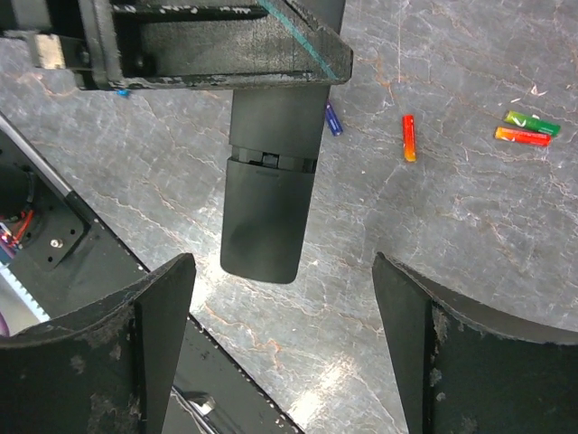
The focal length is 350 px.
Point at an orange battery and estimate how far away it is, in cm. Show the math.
Location: (408, 119)
Opposite edges: (407, 115), (410, 161)
Size in the image = √((410 - 407)² + (161 - 115)²) = 46 px
True size ≈ 4.2 cm
Distance from the camera = focal length · true size / size in the image = 350 · 4.2 / 46 = 32.0 cm
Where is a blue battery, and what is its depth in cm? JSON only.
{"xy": [336, 130], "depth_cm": 33.4}
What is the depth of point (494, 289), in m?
0.304
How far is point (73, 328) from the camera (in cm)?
7.6
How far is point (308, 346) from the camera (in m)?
0.331
